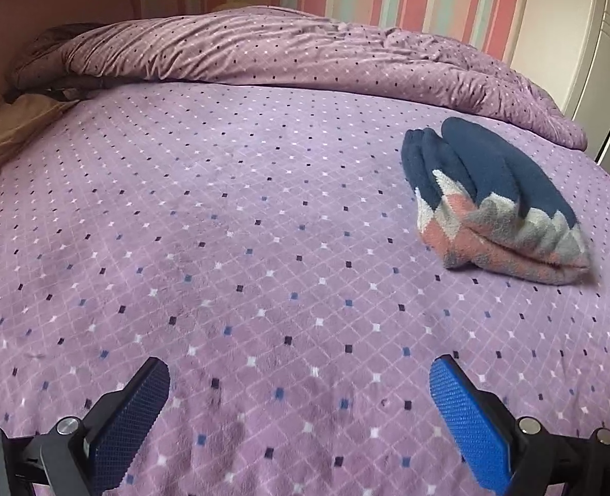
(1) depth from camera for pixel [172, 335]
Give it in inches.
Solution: Approx. 10.1 inches.
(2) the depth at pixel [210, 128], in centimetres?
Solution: Approx. 56.6 centimetres.
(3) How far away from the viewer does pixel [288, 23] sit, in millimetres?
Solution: Approx. 765 millimetres.
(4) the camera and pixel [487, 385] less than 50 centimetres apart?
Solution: Yes.
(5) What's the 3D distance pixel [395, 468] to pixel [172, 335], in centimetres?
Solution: Approx. 21.7 centimetres.
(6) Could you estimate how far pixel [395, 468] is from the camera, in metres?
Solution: Approx. 0.193 metres.
